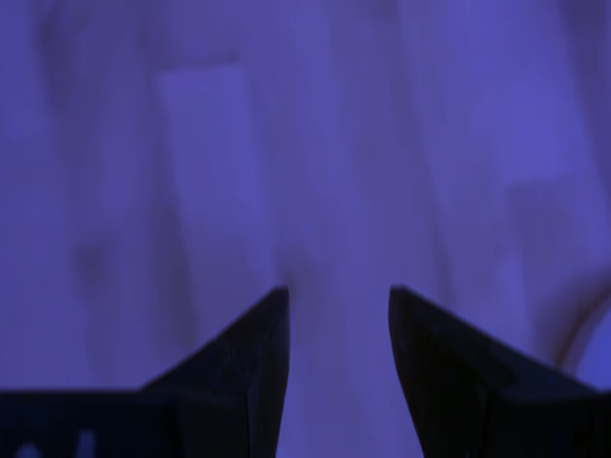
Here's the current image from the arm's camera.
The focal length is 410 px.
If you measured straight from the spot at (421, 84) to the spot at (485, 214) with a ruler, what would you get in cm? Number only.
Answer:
8.2
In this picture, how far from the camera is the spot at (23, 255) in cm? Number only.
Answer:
18.2
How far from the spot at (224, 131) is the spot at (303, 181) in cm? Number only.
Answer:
4.7
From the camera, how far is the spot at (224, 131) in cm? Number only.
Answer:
20.6
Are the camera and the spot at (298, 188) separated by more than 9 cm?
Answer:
yes
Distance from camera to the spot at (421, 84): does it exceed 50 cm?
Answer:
no
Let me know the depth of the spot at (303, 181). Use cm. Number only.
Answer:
21.3
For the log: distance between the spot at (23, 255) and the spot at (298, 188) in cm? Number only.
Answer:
13.0
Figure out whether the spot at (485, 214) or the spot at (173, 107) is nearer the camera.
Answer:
spot at (173, 107)
